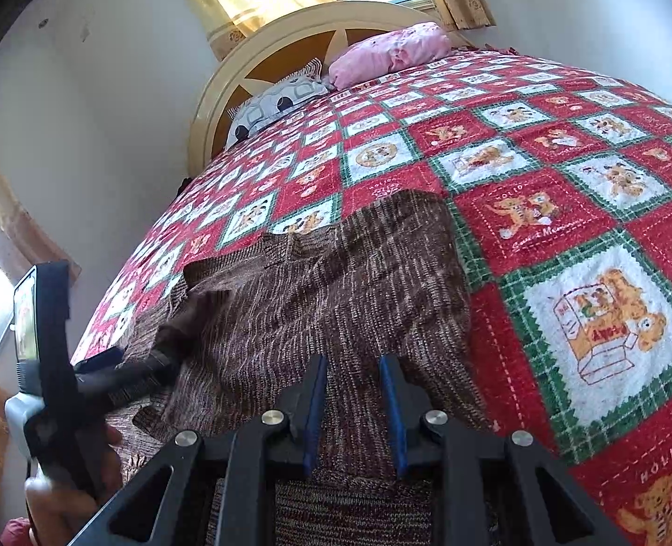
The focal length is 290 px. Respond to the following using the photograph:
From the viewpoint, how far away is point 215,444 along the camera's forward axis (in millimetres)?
63

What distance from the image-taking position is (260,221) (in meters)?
0.34

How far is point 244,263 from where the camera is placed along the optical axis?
0.849 ft

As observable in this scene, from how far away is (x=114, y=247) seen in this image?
55.97 inches

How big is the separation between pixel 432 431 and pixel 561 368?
0.211ft

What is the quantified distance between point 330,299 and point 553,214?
0.15 metres

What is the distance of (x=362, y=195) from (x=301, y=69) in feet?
4.81

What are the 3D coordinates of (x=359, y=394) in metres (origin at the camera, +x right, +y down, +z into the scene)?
(0.009, 0.049, 0.108)

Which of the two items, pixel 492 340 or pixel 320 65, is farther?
pixel 320 65

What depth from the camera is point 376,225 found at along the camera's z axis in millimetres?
176

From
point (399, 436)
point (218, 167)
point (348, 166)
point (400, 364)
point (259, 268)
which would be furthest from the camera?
point (218, 167)

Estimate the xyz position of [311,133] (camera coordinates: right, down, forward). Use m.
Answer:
(-0.058, -0.318, 0.599)

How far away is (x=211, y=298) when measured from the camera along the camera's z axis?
23.4cm

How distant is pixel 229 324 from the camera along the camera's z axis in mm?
199

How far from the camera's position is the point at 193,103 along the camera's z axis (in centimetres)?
142.5

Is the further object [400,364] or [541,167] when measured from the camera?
[541,167]

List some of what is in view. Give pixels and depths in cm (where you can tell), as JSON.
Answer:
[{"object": "patterned grey pillow", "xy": [273, 106], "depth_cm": 118.3}, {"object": "pink pillow", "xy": [390, 53], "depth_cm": 90.9}, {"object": "curved headboard", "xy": [301, 27]}, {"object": "brown knit sweater", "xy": [329, 294], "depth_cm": 16.5}]

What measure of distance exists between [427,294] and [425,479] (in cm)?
8.1
